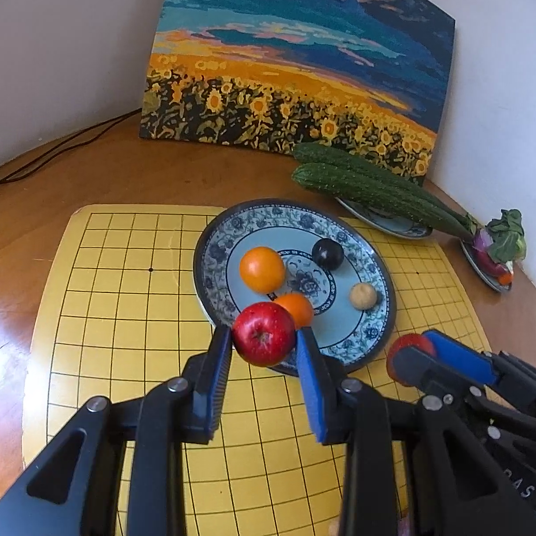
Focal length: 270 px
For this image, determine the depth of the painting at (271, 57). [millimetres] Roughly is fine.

295mm

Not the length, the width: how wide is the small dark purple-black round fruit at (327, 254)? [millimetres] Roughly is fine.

29mm

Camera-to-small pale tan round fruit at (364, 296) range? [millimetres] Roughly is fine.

208mm

